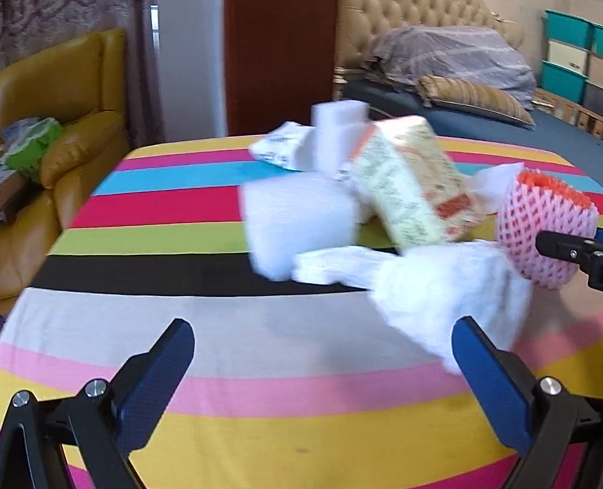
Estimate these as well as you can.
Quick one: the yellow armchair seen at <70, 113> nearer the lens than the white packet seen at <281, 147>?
nope
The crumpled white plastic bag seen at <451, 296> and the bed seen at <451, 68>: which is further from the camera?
the bed
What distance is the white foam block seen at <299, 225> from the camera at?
19.4 cm
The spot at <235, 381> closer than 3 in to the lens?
nope
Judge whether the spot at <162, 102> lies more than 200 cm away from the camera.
nope
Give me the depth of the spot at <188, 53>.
114.7 cm
